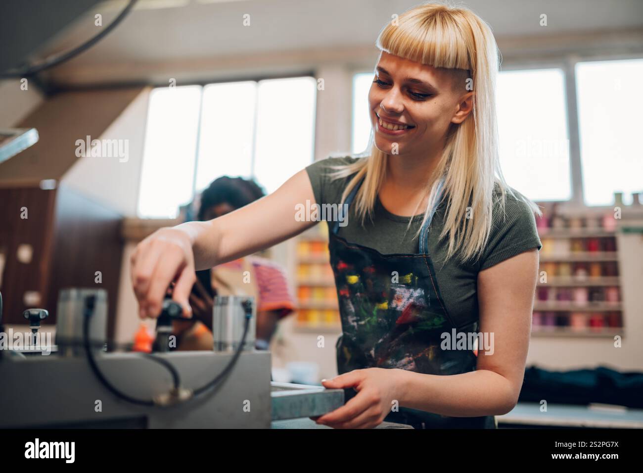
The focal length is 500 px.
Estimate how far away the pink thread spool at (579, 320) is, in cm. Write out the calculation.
Endpoints: (579, 312), (579, 331)
True size ≈ 13.3 cm
Size in the image = 331 - 312 = 19 px
Depth = focal length × true size / size in the image = 500 × 13.3 / 19 = 350.0 cm
